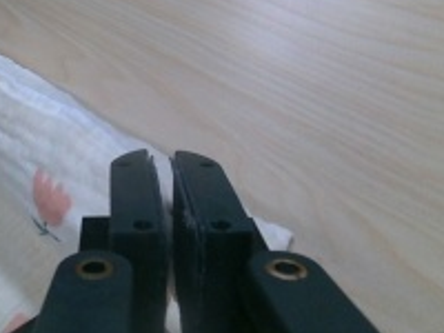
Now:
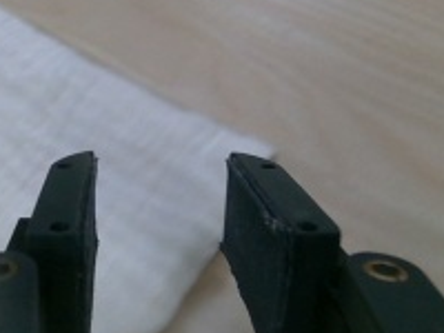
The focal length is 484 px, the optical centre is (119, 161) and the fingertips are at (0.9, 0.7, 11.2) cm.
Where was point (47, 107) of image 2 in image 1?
[98, 178]
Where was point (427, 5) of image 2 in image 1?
[406, 127]
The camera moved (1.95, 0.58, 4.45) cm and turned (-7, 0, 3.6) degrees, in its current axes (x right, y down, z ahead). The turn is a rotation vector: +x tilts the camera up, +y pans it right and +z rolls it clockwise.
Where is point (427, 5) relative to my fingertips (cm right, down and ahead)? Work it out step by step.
Same point in image 1: (406, 127)
Lens distortion: small
Corrected for the turn = (406, 127) rotated by (7, 0, -3.6) degrees = (407, 48)
Disparity in y = 48 - 5 = 43 px
Pixels from centre = 48 - 161 = -113 px
Depth = (focal length * move down - pixels from centre * move ahead) / disparity = (484 * 0.58 - (-113) * 4.45) / 43 = (280.72 - (-502.85)) / 43 = 783.57 / 43 = 18.2 cm
Right of the camera = (x - centre x) * depth / focal length = (427 - 119) * 18.2 / 484 = 11.6 cm
Down from the camera = (y - centre y) * depth / focal length = (5 - 161) * 18.2 / 484 = -5.9 cm
Offset = (right, down, depth) - fingertips = (11.6, -5.9, 18.2) - (0.9, 0.7, 11.2) = (10.7, -6.6, 7.0) cm
Between the fingers? no
